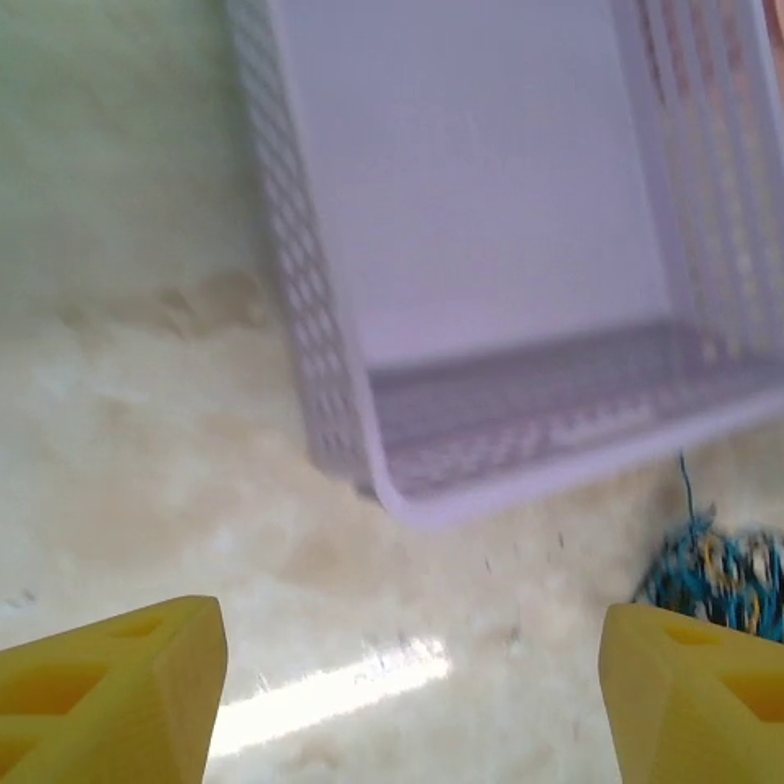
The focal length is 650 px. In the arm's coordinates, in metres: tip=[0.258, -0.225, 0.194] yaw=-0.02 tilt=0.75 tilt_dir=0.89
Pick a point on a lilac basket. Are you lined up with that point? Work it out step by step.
Lilac basket: at (544, 260)
Going straight down, the gripper lands at: (182, 531)
Error right in the image ≈ 0.177 m
Error up in the image ≈ 0.137 m
Image right, in the arm's axes = (cos(yaw), sin(yaw)) = (cos(-0.02), sin(-0.02)) = (1.000, -0.020)
Image up, in the arm's axes = (-sin(yaw), cos(yaw)) = (0.020, 1.000)
Move = error right × image right + error up × image up = 0.177 × (1.000, -0.020) + 0.137 × (0.020, 1.000) = (0.180, 0.133) m
Target = tip + move = (0.258, -0.225) + (0.180, 0.133) = (0.438, -0.092) m
Distance to move = √(0.180² + 0.133²) = 0.224 m
Lined up (within 0.02 m)? 0.224 ≥ 0.02, so no
